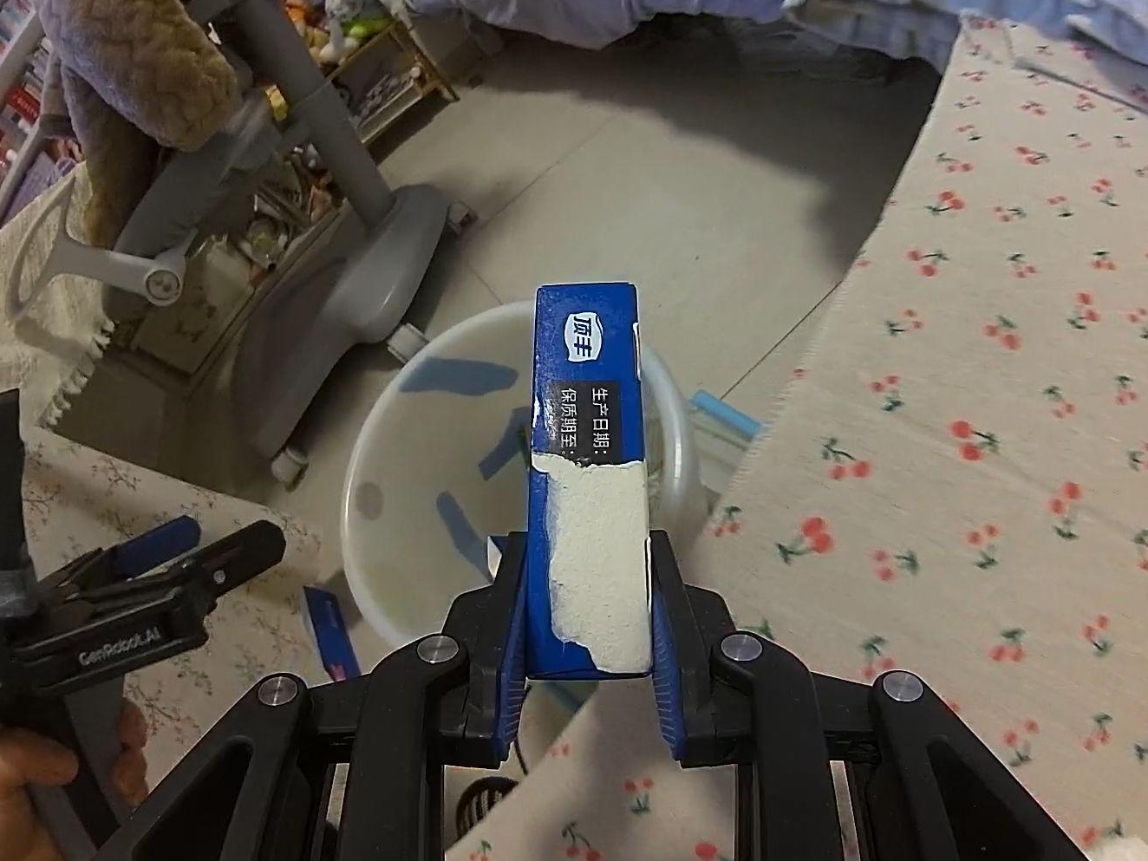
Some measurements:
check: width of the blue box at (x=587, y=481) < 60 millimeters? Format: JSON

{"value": true}

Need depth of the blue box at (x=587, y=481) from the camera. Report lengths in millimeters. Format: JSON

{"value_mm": 110}

